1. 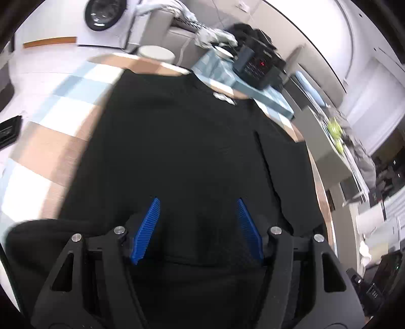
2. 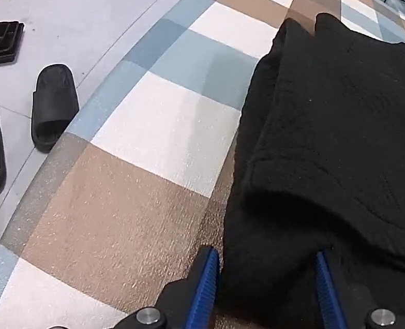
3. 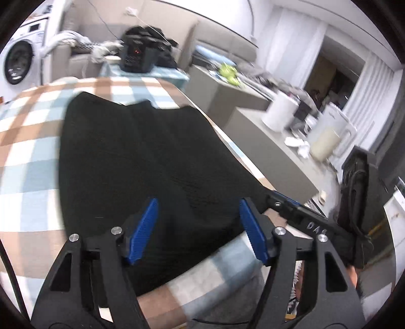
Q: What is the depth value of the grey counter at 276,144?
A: 421 mm
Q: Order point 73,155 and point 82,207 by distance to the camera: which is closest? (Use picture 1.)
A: point 82,207
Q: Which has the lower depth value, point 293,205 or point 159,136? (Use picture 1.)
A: point 159,136
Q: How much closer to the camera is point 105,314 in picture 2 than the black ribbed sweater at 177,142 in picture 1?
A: 78 mm
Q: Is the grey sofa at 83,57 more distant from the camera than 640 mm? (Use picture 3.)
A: yes
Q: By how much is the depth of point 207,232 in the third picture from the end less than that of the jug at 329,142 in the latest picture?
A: 329 mm
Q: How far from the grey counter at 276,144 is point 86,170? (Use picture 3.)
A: 465 mm
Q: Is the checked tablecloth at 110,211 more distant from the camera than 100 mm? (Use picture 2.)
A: yes
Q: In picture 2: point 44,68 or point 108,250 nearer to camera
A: point 108,250
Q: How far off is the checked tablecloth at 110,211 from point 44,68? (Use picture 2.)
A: 906 mm
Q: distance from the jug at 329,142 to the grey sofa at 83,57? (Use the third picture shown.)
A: 2103 mm
